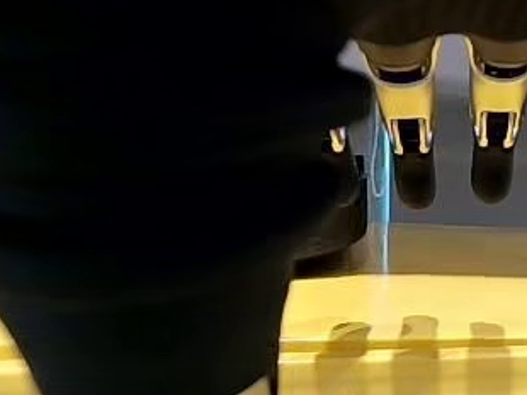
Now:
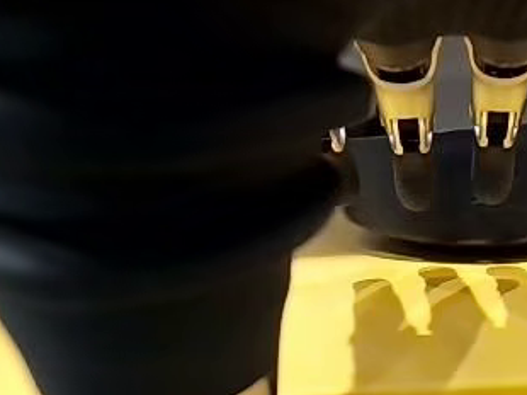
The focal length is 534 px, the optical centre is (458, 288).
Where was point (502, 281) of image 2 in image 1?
hidden
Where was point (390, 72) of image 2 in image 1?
on the gripper
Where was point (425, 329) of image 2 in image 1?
hidden
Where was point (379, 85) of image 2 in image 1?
on the gripper
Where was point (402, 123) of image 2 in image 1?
on the gripper
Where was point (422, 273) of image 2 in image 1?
hidden
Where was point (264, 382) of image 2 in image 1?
on the gripper
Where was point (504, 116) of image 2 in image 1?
on the gripper
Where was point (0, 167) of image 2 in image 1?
on the gripper
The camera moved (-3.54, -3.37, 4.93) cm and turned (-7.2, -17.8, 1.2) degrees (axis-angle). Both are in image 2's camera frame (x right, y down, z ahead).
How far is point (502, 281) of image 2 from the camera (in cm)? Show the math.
In image 1: hidden, so can't triangulate
Depth by eye ≈ 18.7 cm
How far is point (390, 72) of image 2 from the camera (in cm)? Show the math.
In image 1: it moves with the camera, so can't triangulate
Depth by eye ≈ 14.0 cm
